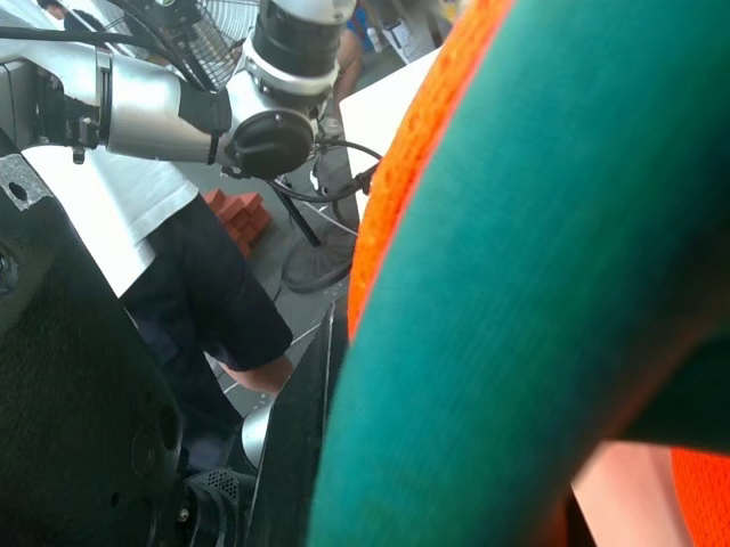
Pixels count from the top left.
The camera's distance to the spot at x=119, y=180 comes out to 24.7 inches.
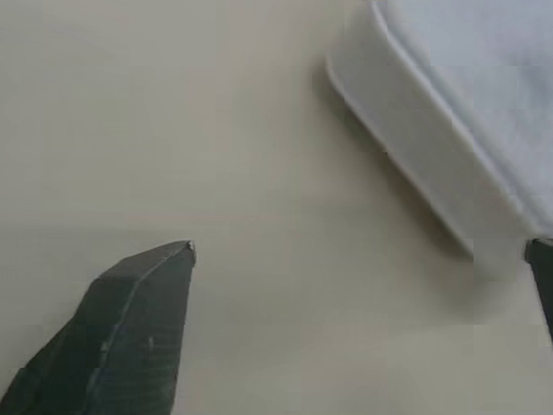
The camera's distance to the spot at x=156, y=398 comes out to 3.0 inches.
